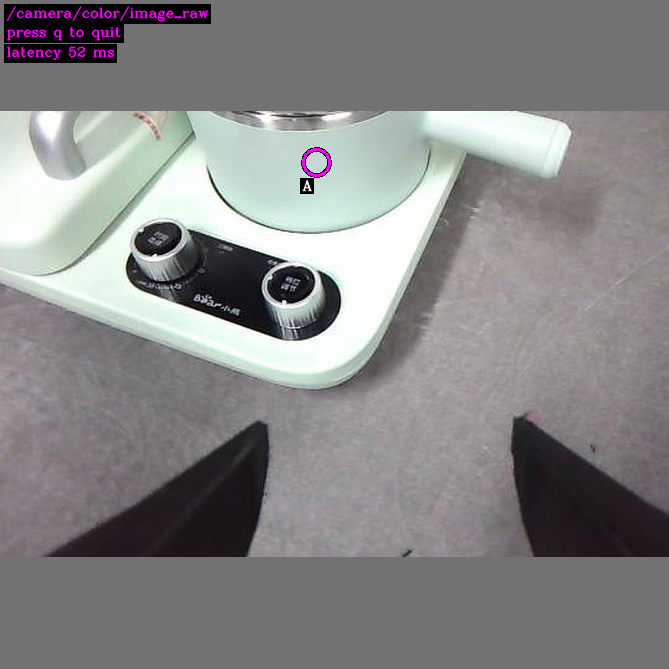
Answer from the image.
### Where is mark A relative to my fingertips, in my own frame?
Relative to the gripper's fingertips, mark A is positioned 4 cm left, 3 cm up and 21 cm forward.

